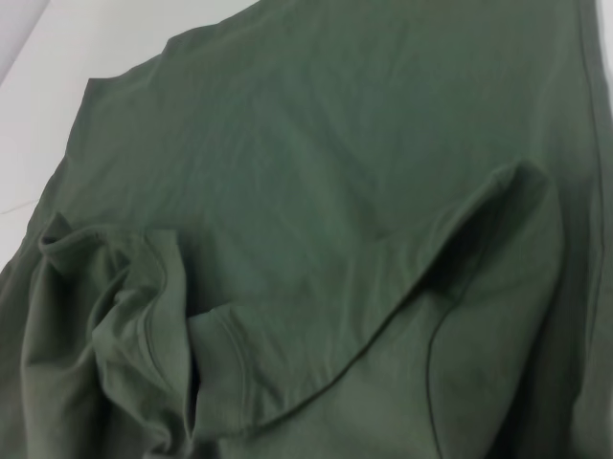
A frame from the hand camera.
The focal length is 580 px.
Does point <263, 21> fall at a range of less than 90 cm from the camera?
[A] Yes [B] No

A

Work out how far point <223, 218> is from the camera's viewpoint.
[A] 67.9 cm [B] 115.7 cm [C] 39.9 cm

C

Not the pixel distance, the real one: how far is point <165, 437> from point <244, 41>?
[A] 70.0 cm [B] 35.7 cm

B

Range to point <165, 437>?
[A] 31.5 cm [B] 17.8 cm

A

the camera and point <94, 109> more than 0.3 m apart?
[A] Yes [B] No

A

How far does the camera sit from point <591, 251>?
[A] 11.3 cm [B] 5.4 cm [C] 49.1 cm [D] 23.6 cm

D

